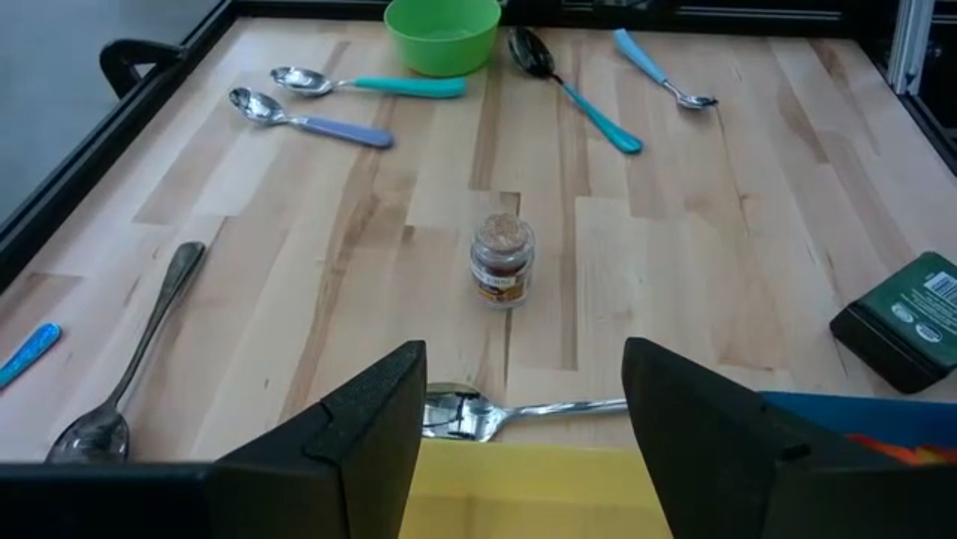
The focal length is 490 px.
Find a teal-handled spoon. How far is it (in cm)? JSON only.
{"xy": [304, 81], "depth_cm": 47.8}
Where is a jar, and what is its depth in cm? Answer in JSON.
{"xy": [503, 240], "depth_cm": 29.1}
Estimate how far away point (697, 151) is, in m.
0.423
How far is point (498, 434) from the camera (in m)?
0.273
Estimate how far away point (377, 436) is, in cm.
7.2
